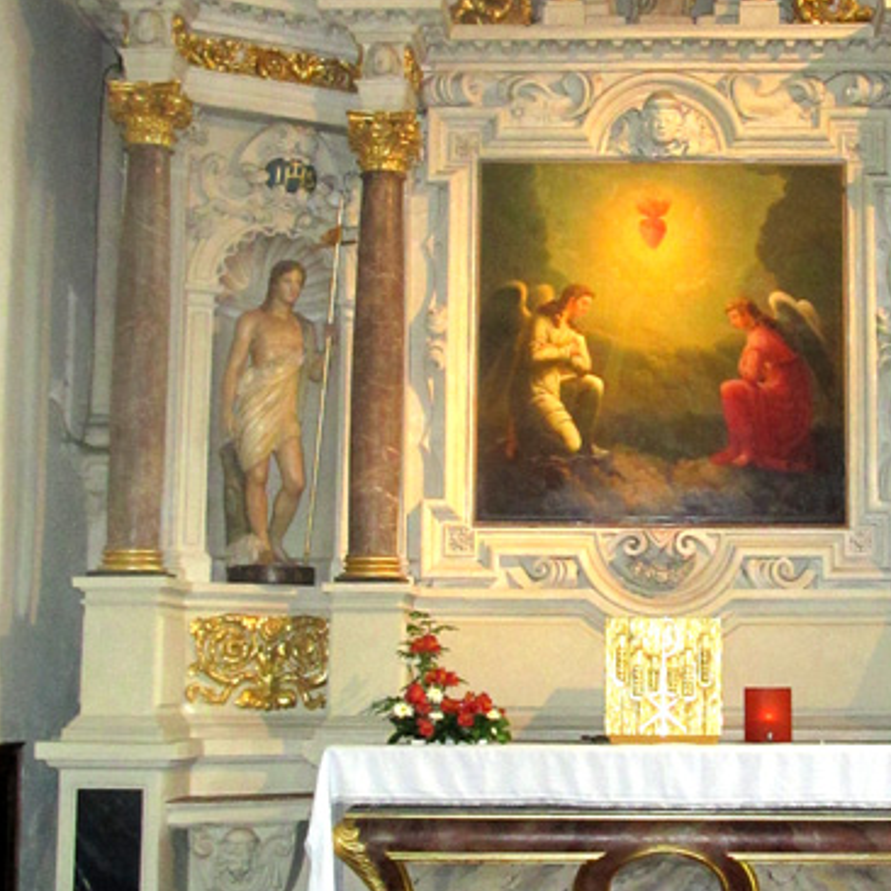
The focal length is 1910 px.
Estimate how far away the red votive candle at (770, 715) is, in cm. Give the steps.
Endpoints: (768, 687), (768, 744)
Physical span ~ 23.6 cm
Span in pixels = 744 - 687 = 57 px
Distance = focal length * physical span / span in pixels = 1910 * 23.6 / 57 = 790.8 cm
